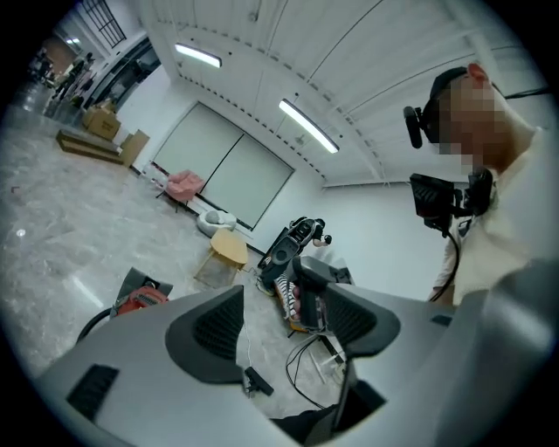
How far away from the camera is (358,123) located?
57.27 inches

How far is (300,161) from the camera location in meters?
3.354

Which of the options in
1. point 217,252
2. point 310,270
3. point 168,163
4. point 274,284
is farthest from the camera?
point 168,163

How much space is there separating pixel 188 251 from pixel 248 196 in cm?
208.0

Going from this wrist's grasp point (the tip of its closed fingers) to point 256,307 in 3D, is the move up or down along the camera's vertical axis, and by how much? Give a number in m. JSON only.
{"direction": "down", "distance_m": 0.955}

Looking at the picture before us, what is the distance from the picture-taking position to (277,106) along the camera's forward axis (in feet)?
6.678

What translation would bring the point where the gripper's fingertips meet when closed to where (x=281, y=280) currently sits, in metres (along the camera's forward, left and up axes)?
(1.731, 0.023, -0.773)

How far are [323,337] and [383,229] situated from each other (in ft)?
5.680

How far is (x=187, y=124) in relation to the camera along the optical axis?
8.168ft

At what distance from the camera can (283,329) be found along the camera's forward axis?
1.295 meters

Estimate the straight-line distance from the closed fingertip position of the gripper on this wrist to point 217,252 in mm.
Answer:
1317

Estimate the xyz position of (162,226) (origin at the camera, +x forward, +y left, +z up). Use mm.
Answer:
(1554, 1779, -36)

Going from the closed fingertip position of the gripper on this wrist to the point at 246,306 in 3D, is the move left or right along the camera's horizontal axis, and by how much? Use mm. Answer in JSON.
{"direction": "left", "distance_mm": 419}

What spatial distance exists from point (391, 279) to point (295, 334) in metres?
1.301

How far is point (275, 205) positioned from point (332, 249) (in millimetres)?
1848

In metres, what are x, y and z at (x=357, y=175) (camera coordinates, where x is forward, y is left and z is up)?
(2.561, -1.628, 1.051)

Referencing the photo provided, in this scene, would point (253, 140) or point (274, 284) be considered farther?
point (253, 140)

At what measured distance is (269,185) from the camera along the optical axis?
337.3cm

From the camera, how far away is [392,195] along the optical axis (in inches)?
68.34

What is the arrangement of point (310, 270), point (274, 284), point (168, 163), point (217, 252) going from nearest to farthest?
point (310, 270), point (217, 252), point (274, 284), point (168, 163)

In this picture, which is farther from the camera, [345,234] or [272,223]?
[272,223]

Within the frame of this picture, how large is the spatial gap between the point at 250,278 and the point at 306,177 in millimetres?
2877

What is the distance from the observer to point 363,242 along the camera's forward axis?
1.812 metres

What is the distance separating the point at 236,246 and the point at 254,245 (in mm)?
1828

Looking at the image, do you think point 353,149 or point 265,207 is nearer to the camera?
point 353,149

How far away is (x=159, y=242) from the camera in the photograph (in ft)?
4.129

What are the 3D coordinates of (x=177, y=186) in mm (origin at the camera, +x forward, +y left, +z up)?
(2261, 2167, 782)
